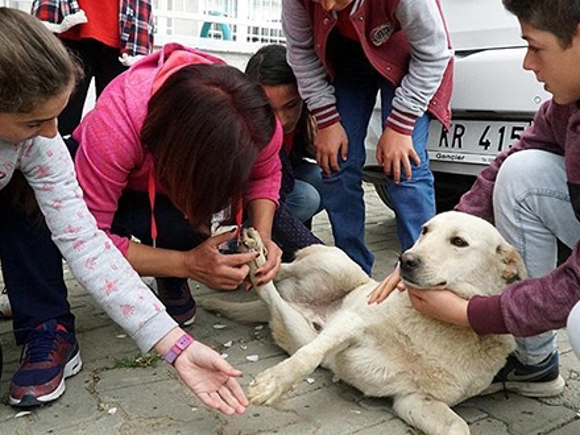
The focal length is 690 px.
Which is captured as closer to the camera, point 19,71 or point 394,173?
point 19,71

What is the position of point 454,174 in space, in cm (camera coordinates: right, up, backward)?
(90, 24, -376)

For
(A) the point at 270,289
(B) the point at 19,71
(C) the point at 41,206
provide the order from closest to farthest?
(B) the point at 19,71 → (C) the point at 41,206 → (A) the point at 270,289

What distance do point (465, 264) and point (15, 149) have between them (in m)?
1.43

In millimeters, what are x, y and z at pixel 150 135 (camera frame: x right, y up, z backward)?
(-458, 272, -2308)

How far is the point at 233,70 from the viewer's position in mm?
2378

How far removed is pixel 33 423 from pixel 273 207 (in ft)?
4.13

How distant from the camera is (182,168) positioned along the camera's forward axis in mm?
2233

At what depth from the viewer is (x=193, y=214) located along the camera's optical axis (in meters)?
2.34

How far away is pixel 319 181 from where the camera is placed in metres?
3.74

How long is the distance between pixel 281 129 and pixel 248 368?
0.99 metres

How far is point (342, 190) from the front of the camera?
322cm

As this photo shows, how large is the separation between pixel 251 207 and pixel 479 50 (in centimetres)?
152

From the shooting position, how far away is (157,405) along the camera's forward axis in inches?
88.0

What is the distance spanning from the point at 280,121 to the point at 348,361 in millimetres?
1148

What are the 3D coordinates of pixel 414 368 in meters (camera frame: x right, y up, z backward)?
(0.41, -0.50, -2.26)

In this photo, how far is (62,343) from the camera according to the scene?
2402 mm

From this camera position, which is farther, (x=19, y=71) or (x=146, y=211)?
(x=146, y=211)

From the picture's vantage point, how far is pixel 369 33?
2863mm

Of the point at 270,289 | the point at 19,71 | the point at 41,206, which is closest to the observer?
the point at 19,71

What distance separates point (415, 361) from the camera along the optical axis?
7.42ft

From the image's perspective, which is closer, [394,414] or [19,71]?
[19,71]

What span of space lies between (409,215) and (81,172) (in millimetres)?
1397
